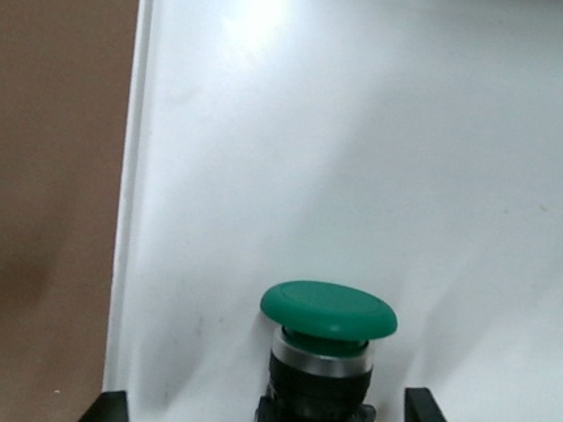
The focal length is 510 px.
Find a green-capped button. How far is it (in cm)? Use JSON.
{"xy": [312, 307], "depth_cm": 16.6}
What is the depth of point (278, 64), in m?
0.20
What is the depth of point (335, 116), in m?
0.21
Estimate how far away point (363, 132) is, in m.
0.21
